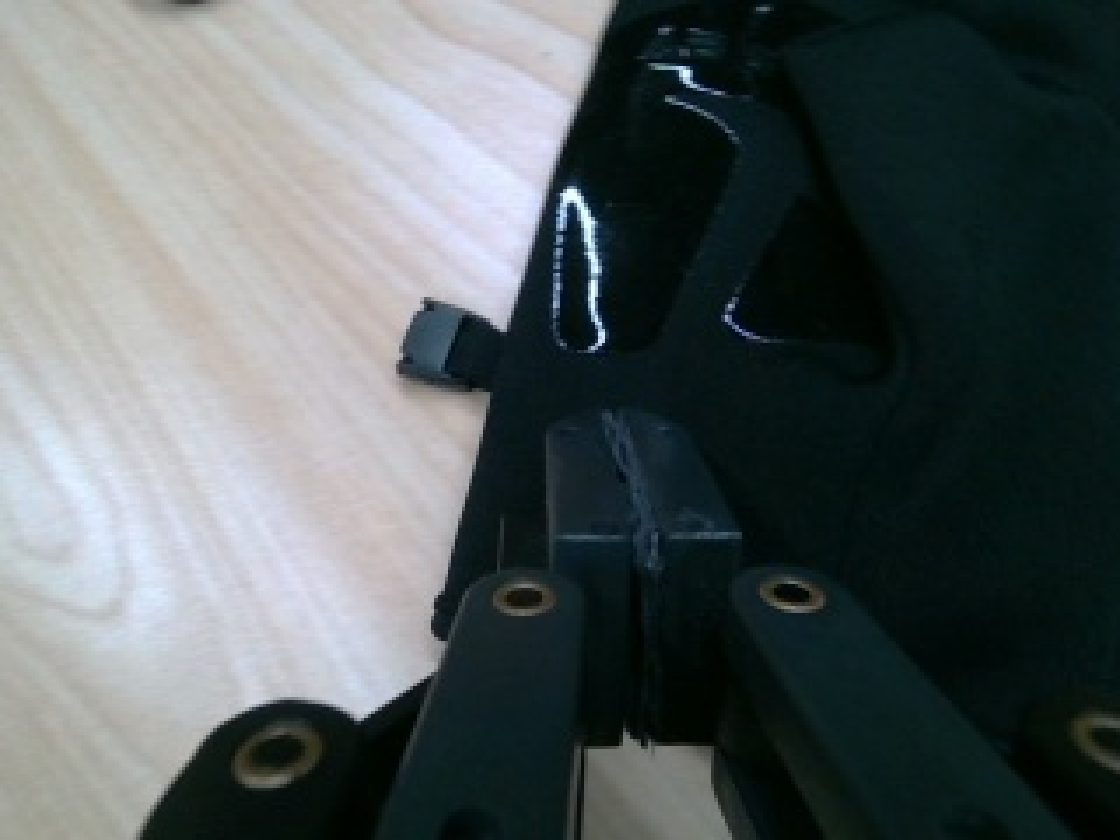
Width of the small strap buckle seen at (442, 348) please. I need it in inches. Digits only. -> 0.5
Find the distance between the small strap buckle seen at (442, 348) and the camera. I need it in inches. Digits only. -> 4.9
